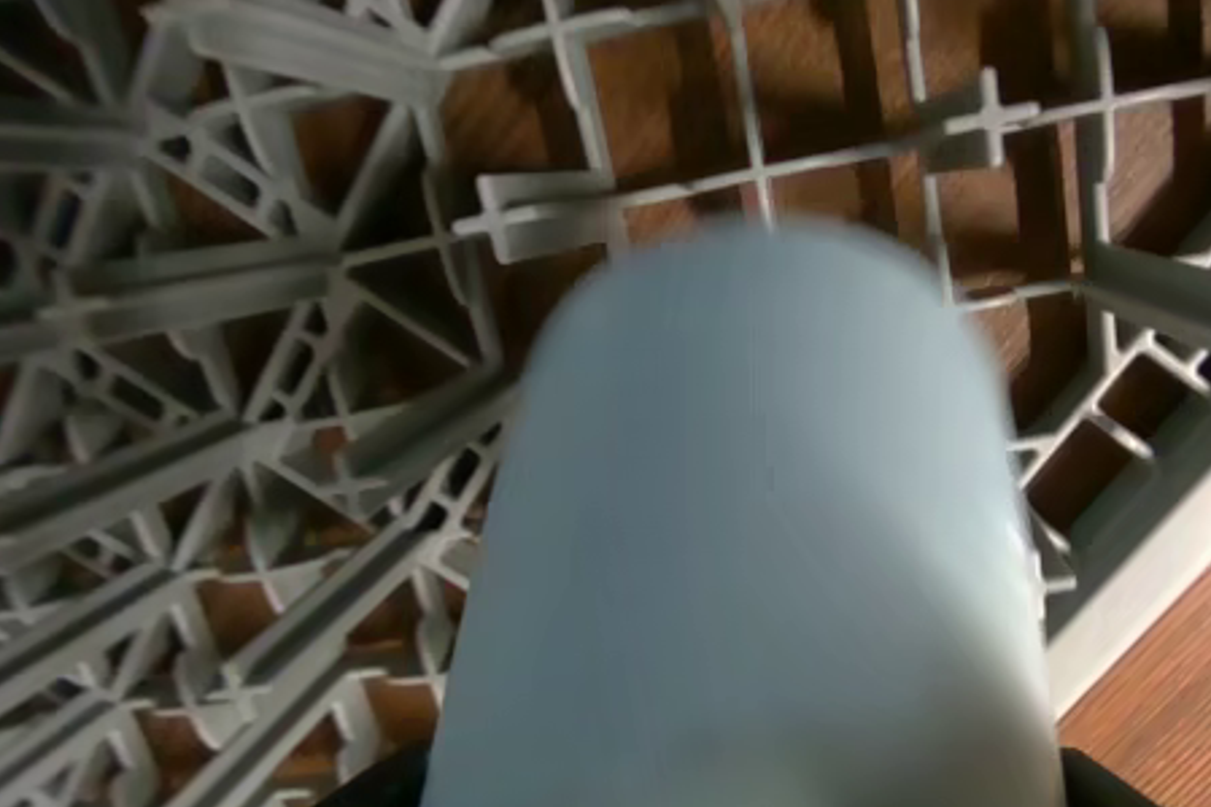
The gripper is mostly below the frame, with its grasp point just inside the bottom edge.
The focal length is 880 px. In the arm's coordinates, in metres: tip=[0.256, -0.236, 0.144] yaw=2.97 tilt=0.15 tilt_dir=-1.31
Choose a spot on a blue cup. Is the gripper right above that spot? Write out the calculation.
Blue cup: pixel (734, 578)
Where the gripper would land: (777, 441)
Gap right in the image ≈ 0.000 m
Gap up in the image ≈ 0.028 m (as if seen from straight overhead; perspective puts the point's pixel below the landing spot)
Image right, in the arm's axes = (cos(yaw), sin(yaw)) = (cos(2.97), sin(2.97)) = (-0.985, 0.171)
Image up, in the arm's axes = (-sin(yaw), cos(yaw)) = (-0.171, -0.985)
Move = gap right × image right + gap up × image up = 0.000 × (-0.985, 0.171) + 0.028 × (-0.171, -0.985) = (-0.005, -0.028) m
Target = tip + move = (0.256, -0.236) + (-0.005, -0.028) = (0.251, -0.264) m
Distance to move = √((-0.005)² + (-0.028)²) = 0.028 m
Lined up (within 0.02 m)? 0.028 ≥ 0.02, so no
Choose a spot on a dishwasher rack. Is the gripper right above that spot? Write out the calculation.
Dishwasher rack: pixel (206, 306)
Where the gripper would land: (777, 441)
Gap right in the image ≈ -0.147 m
Gap up in the image ≈ 0.035 m
Image right, in the arm's axes = (cos(yaw), sin(yaw)) = (cos(2.97), sin(2.97)) = (-0.985, 0.171)
Image up, in the arm's axes = (-sin(yaw), cos(yaw)) = (-0.171, -0.985)
Move = gap right × image right + gap up × image up = -0.147 × (-0.985, 0.171) + 0.035 × (-0.171, -0.985) = (0.139, -0.060) m
Target = tip + move = (0.256, -0.236) + (0.139, -0.060) = (0.395, -0.296) m
Distance to move = √(0.139² + (-0.060)²) = 0.151 m
Lined up (within 0.02 m)? 0.151 ≥ 0.02, so no
